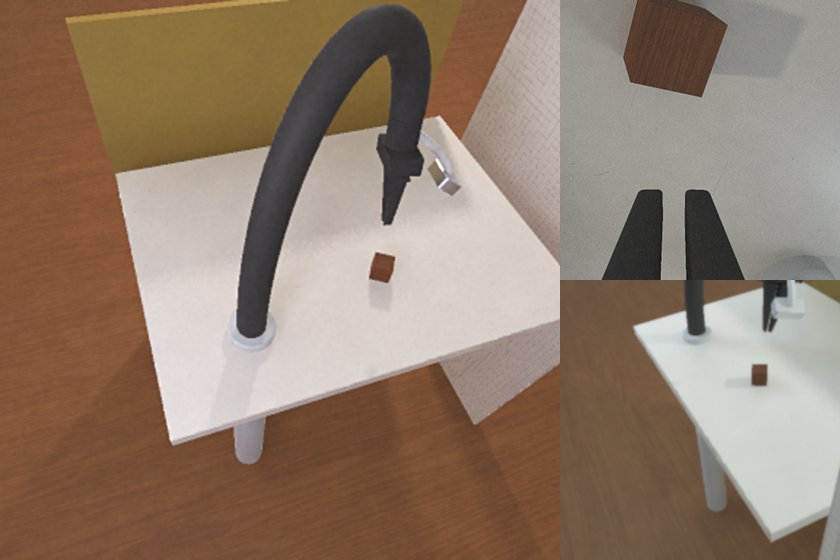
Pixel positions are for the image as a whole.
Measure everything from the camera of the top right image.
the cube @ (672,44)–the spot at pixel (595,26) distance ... 5 centimetres
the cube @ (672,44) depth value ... 18 centimetres
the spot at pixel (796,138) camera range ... 28 centimetres
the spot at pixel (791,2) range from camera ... 23 centimetres
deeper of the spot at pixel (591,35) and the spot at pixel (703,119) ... The spot at pixel (703,119)
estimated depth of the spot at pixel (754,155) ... 28 centimetres
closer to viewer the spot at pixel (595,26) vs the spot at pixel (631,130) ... The spot at pixel (595,26)
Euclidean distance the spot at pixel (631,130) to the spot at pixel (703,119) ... 5 centimetres
